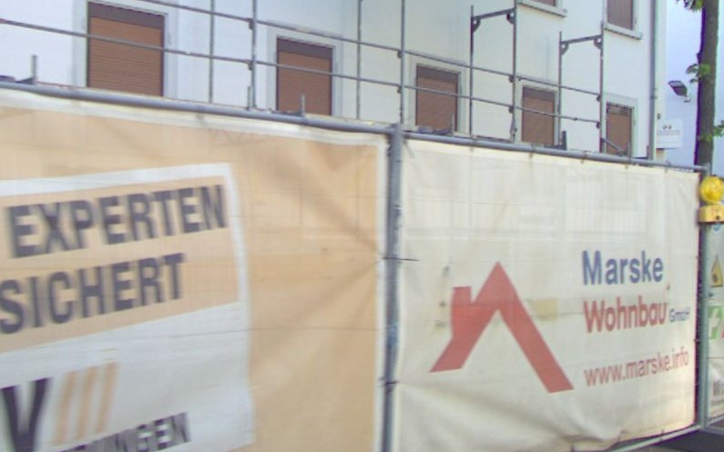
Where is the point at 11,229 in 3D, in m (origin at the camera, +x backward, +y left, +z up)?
(-2.85, 1.16, -0.01)

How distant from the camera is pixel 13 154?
289 centimetres

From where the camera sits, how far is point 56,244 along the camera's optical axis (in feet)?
9.79

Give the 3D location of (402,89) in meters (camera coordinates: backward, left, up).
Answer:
(-13.43, -0.55, 1.92)

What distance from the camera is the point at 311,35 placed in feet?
39.5

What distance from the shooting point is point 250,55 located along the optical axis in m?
11.3

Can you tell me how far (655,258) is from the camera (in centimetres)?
628

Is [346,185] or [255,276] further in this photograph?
[346,185]

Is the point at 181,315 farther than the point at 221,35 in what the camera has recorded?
No

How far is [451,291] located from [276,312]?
1247mm

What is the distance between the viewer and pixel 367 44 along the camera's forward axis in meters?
12.8

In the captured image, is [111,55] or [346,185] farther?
[111,55]

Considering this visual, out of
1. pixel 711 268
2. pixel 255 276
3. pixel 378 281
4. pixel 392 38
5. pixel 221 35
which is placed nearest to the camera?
pixel 255 276

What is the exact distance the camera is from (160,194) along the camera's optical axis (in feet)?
10.9

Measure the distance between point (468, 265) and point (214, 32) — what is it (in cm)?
650

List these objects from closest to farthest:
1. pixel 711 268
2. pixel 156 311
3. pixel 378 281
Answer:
pixel 156 311 → pixel 378 281 → pixel 711 268

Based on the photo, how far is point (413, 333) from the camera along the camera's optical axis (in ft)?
14.8

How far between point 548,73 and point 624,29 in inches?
113

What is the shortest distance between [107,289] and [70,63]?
684cm

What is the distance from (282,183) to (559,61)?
13435 mm

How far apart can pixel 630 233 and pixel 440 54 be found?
6709 mm

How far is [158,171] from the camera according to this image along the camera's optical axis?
11.0ft

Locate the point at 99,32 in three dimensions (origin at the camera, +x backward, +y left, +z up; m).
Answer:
(-8.27, 2.47, 1.77)
